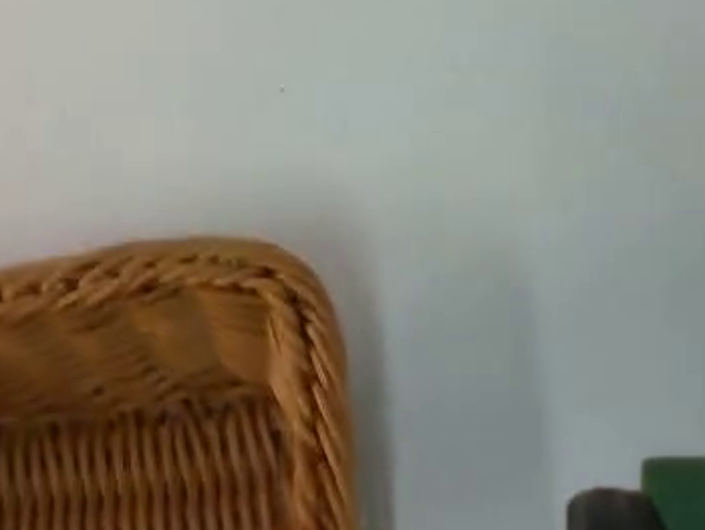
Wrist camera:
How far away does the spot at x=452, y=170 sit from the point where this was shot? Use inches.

15.4 inches.

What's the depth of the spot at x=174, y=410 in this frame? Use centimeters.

38.5 centimeters.

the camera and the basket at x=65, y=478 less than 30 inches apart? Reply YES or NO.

YES.

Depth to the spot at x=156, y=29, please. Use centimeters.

43.8 centimeters.

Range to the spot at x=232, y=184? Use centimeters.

41.2 centimeters.

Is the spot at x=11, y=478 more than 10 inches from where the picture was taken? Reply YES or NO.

YES.

